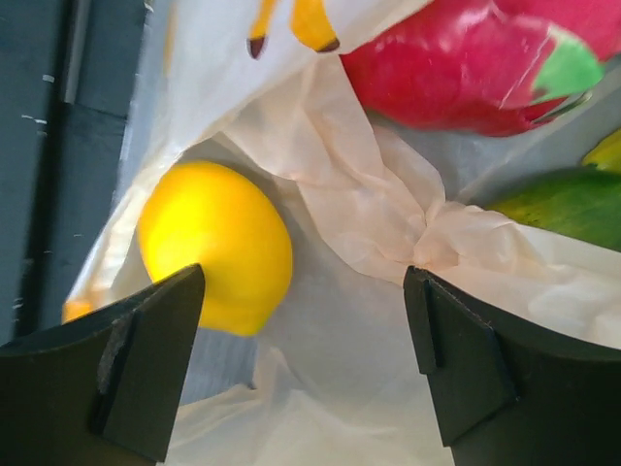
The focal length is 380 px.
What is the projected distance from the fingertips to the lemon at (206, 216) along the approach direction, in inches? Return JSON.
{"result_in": 1.0}
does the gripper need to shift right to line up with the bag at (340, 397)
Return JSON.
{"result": true}
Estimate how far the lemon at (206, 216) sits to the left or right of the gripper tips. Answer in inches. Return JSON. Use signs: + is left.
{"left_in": 1.6}
